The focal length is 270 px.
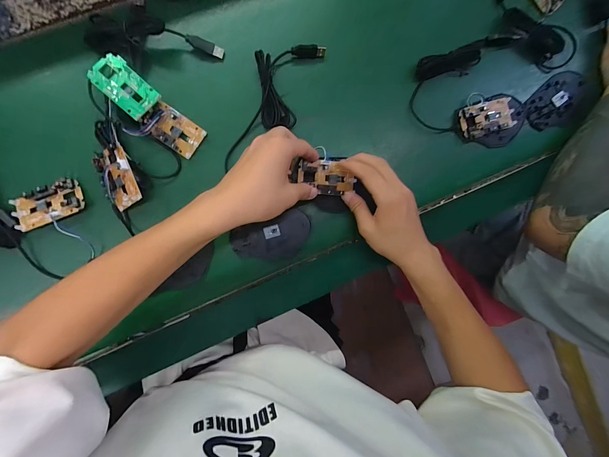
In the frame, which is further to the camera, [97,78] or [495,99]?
[495,99]

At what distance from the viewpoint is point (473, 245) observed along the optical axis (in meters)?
0.632

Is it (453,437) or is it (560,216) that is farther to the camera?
(560,216)

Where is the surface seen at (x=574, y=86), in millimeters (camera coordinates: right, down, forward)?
(441, -231, 445)

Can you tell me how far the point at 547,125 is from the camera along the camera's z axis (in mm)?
434

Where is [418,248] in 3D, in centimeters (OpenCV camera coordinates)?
(14.1, 2.4, 33.6)

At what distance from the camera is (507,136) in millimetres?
425

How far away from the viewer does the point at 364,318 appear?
3.822 ft

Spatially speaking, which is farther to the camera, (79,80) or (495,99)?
(495,99)

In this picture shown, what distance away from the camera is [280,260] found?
0.386 meters

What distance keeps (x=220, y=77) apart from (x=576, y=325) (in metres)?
0.739

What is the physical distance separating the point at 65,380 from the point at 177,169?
25.4 centimetres

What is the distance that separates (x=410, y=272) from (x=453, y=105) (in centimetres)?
26.9

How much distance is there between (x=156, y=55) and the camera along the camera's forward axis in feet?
1.190

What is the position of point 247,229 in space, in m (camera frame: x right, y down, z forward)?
(-0.078, 0.002, 0.373)

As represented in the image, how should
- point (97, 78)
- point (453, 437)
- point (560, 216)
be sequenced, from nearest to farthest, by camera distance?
point (453, 437), point (97, 78), point (560, 216)

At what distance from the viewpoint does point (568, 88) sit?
1.454 ft

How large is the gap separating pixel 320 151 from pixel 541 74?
0.400 m

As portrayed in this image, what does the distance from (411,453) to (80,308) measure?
0.311 meters

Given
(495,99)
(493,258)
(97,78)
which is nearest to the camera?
(97,78)

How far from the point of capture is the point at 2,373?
0.688 feet

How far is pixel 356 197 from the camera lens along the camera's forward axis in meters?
0.363

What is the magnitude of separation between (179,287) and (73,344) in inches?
5.44
